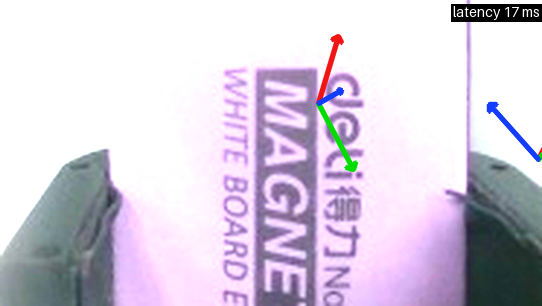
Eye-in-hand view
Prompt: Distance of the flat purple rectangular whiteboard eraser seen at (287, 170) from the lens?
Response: 87 millimetres

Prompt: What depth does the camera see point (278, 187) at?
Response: 87 millimetres

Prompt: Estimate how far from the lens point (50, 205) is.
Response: 82 millimetres

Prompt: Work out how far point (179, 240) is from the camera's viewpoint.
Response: 88 millimetres

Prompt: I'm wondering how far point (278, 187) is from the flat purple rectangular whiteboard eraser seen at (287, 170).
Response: 3 millimetres

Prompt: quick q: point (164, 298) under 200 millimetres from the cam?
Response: yes

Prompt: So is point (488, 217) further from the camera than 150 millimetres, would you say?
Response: no

